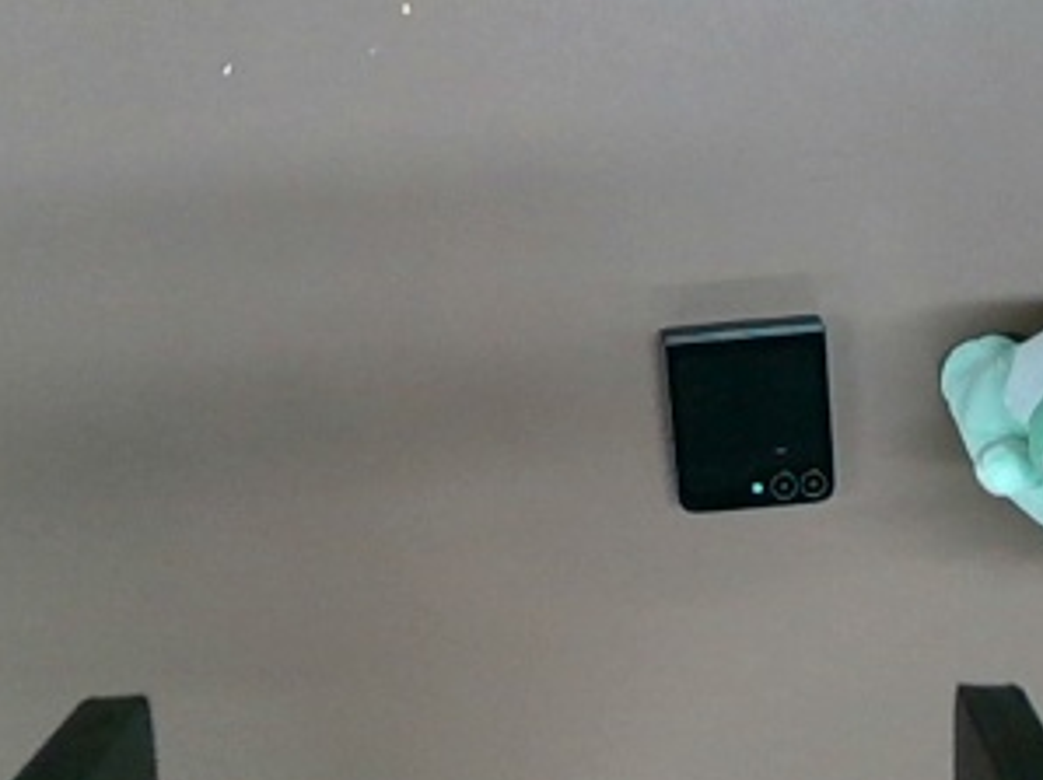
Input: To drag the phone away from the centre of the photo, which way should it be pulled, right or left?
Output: right
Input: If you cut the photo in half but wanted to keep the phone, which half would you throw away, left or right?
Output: left
